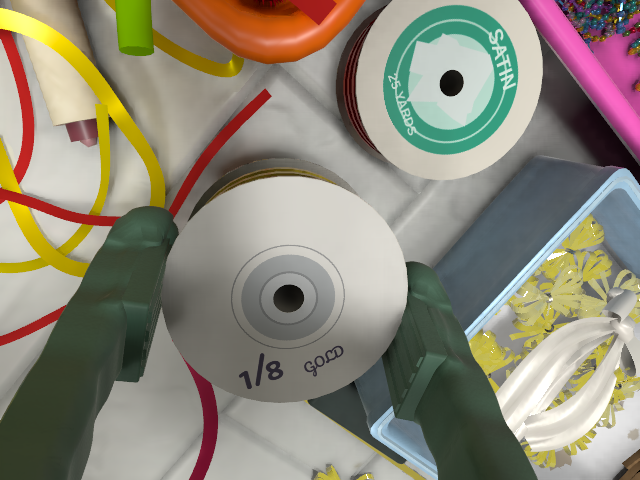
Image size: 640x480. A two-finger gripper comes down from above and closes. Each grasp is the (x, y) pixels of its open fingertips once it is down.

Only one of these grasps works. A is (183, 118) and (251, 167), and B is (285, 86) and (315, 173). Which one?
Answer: A

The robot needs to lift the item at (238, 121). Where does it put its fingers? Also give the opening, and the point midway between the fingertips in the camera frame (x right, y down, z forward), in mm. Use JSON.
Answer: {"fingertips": [[179, 130], [239, 176]], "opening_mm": 27, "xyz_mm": [-41, -32, 170]}

